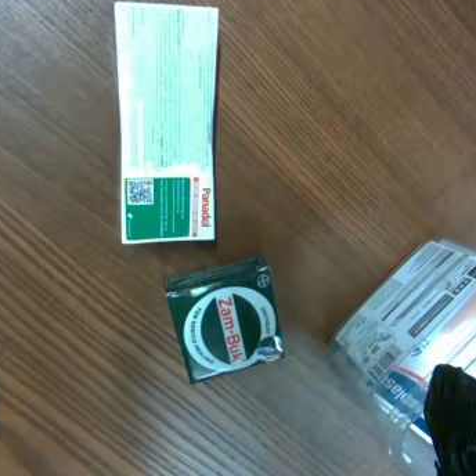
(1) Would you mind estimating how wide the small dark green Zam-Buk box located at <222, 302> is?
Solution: 6.0 centimeters
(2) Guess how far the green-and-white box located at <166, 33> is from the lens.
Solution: 21.9 centimeters
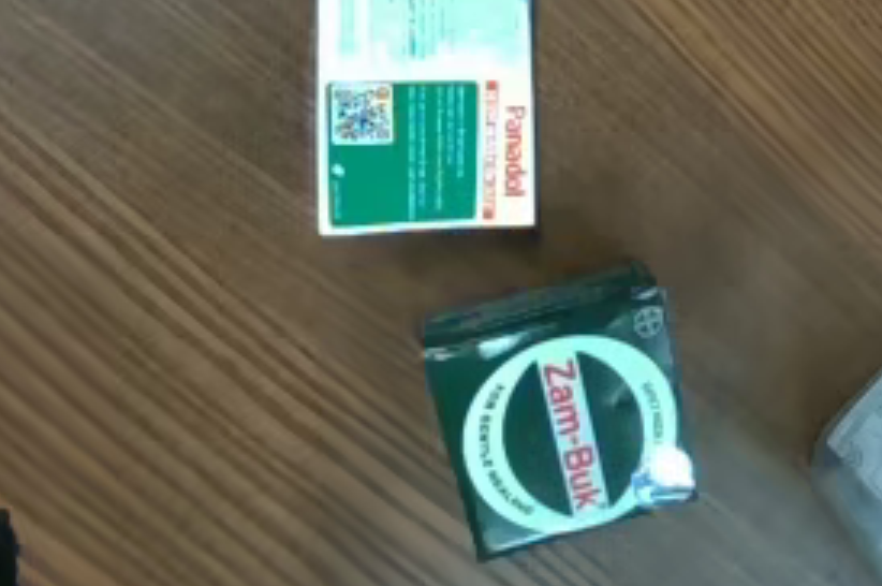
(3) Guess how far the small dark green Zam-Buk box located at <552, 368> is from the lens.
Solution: 25.8 centimeters
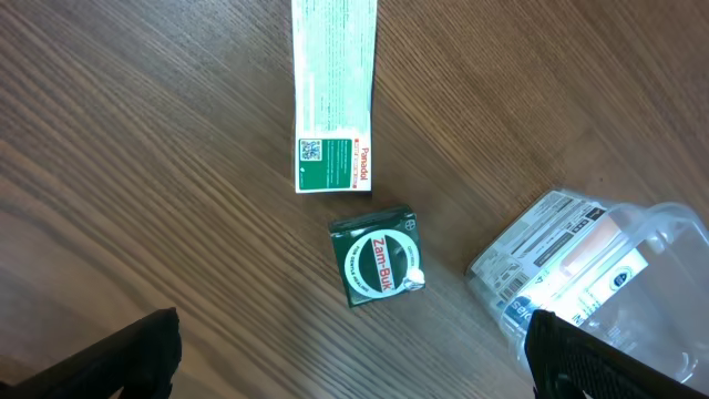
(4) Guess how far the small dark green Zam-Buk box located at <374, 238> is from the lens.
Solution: 25.3 centimeters
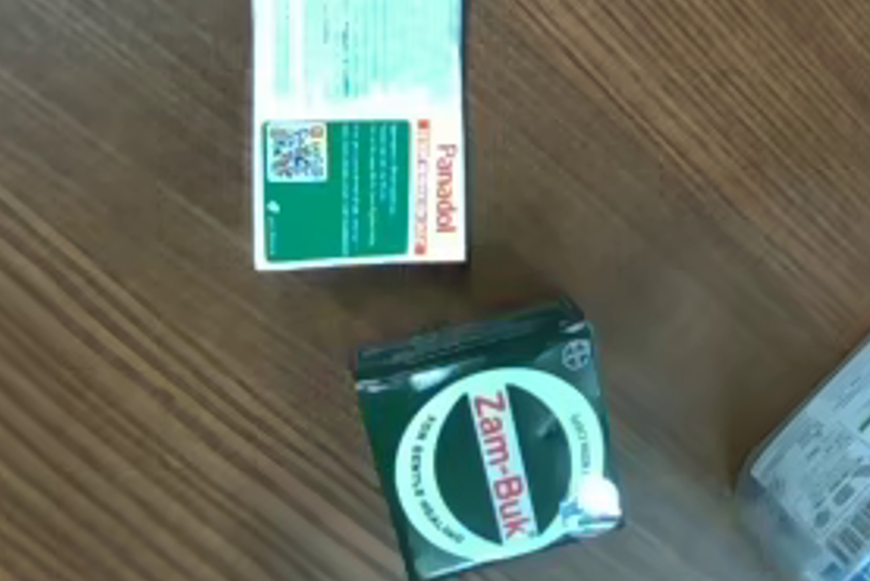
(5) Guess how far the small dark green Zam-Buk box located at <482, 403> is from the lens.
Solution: 25.8 centimeters
